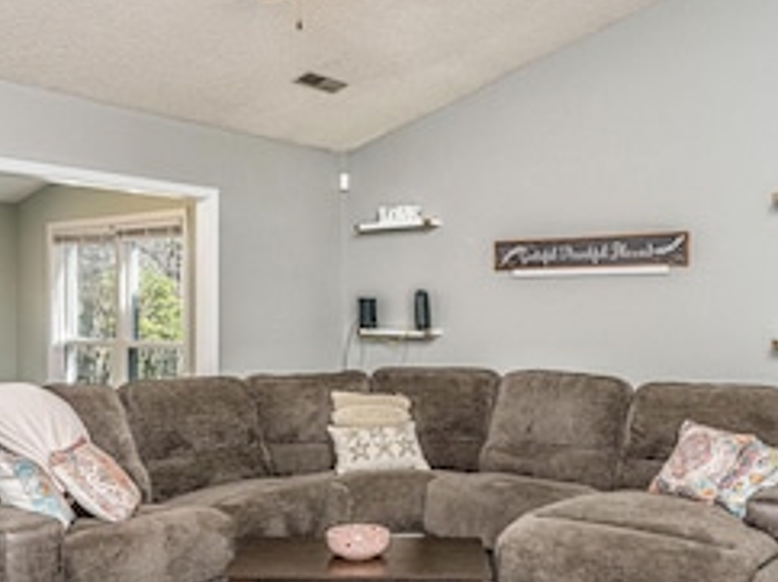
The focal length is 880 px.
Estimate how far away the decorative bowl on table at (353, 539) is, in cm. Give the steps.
Edges: (323, 539), (391, 539)
Real size ≈ 25.7 cm
Size in pixels = 391 − 323 = 68 px
Distance from the camera = focal length × real size / size in pixels = 880 × 25.7 / 68 = 332.6 cm
